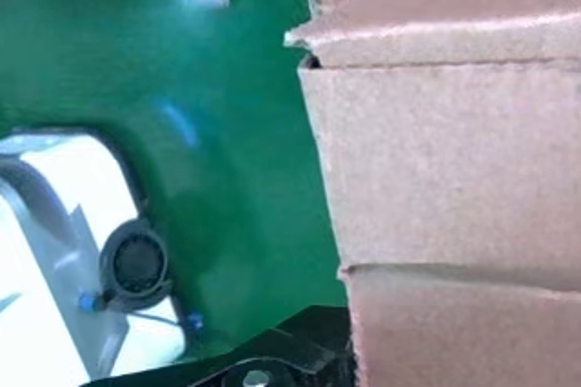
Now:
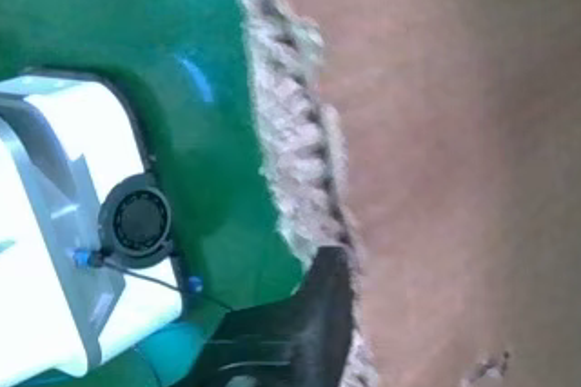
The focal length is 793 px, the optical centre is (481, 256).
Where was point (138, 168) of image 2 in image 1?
[133, 213]
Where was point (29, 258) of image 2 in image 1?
[36, 308]
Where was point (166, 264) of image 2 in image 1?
[166, 303]
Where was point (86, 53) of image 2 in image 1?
[71, 109]
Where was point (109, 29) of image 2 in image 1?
[94, 84]
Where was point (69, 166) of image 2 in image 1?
[68, 217]
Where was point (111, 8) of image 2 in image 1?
[94, 63]
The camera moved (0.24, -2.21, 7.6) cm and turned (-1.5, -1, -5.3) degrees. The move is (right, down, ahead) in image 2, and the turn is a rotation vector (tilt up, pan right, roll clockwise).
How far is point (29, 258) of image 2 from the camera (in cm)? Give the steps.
Same point in image 1: (36, 308)
Lens distortion: small
Corrected for the turn = (36, 308) rotated by (1.5, 1, 5.3) degrees = (52, 247)
Shift in x = 52 − 29 = 23 px
Pixels from centre = 52 − 481 = -429 px
Depth = (focal length × move right − pixels from centre × move ahead) ÷ shift = (793 × 0.24 − (-429) × 7.6) ÷ 23 = (190.32 − (-3260.4)) ÷ 23 = 3450.72 ÷ 23 = 150.0 cm
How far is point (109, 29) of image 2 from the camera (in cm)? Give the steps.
Same point in image 1: (94, 84)
Lens distortion: small
Corrected for the turn = (94, 84) rotated by (1.5, 1, 5.3) degrees = (127, 29)
Shift in x = 127 − 109 = 18 px
Pixels from centre = 127 − 481 = -354 px
Depth = (focal length × move right − pixels from centre × move ahead) ÷ shift = (793 × 0.24 − (-354) × 7.6) ÷ 18 = (190.32 − (-2690.4)) ÷ 18 = 2880.72 ÷ 18 = 160.0 cm
